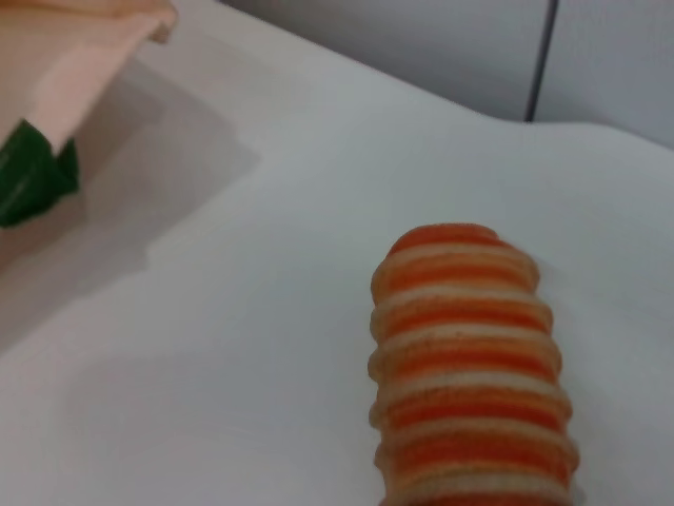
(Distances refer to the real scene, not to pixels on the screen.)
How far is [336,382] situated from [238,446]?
4.3 cm

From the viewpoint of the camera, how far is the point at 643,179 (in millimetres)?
290

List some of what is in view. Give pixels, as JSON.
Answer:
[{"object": "bread", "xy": [462, 369]}]

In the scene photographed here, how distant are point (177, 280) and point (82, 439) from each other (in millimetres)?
74

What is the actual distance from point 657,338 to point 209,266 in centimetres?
18.6

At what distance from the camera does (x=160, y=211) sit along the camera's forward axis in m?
0.305

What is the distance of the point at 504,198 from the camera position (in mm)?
291

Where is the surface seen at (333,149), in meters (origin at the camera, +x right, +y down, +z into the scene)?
(-0.005, -0.053, 0.318)

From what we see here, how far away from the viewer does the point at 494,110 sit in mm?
354

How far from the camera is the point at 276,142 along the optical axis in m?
0.324

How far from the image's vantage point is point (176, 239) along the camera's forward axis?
294 millimetres

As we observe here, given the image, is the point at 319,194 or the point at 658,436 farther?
the point at 319,194

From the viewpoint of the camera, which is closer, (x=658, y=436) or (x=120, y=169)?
(x=658, y=436)

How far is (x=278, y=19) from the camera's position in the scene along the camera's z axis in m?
0.412

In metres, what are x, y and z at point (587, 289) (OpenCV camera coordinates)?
(0.099, 0.014, 0.261)

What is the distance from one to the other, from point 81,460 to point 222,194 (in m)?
0.131

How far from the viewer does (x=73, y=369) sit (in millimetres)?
261
